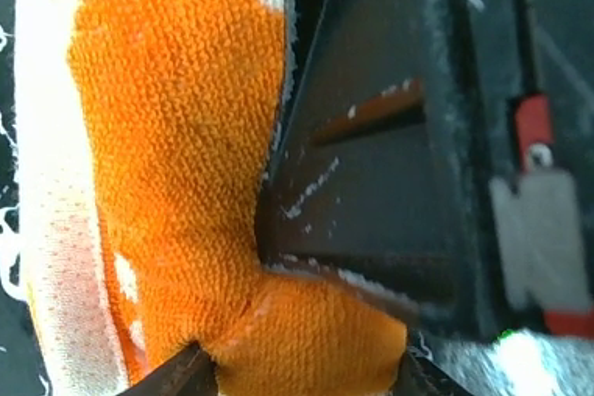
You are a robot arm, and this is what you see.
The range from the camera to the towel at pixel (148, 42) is 100 millimeters.
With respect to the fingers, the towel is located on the left.
